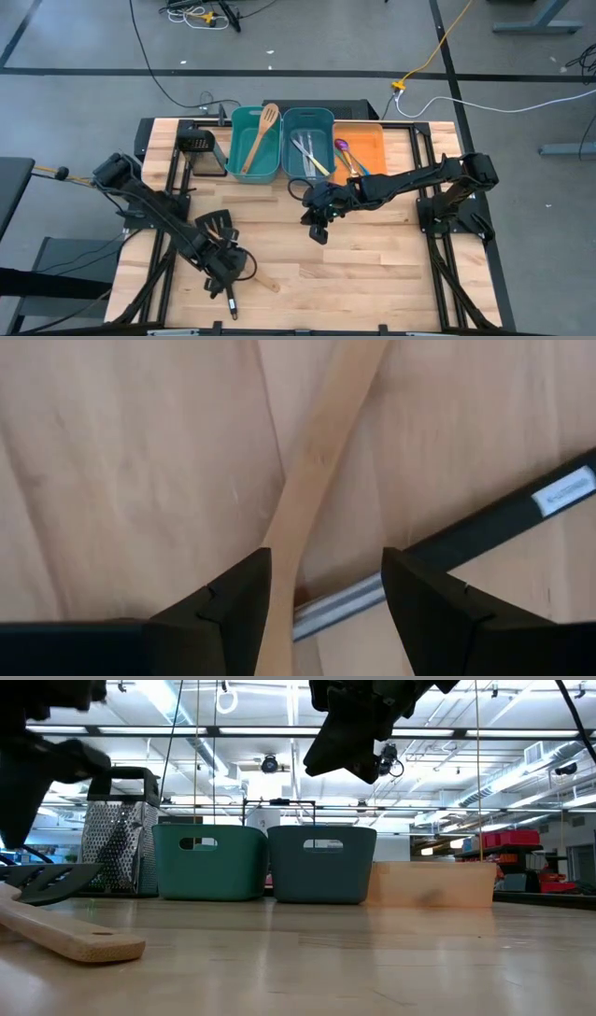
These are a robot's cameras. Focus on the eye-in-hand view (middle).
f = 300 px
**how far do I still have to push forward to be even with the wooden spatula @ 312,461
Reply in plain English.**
Measured along the approach axis, the fingertips are short of the wooden spatula @ 312,461 by 5.0 cm.

